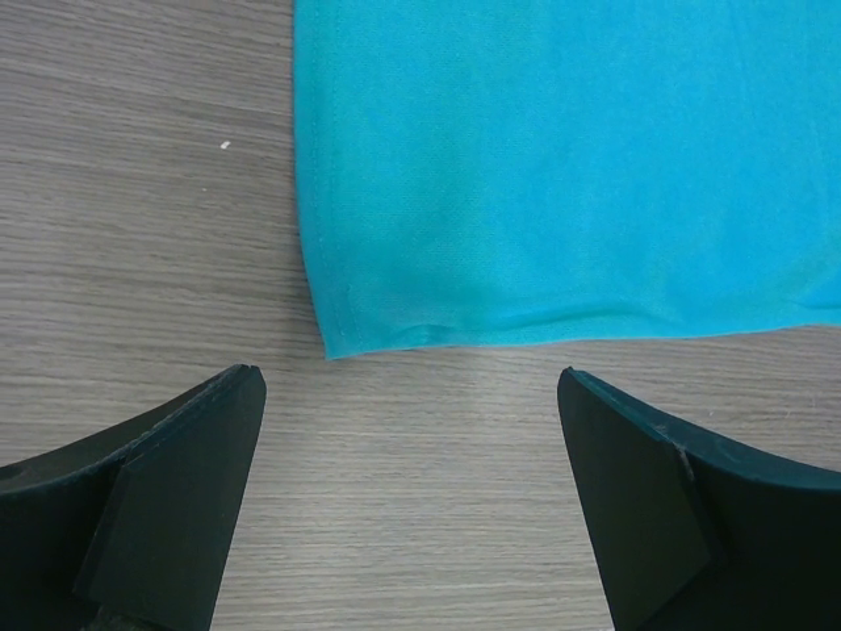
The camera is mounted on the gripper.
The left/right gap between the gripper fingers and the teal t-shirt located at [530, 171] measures 5.1 cm right.
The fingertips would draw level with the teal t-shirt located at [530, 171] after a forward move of 11.0 cm.
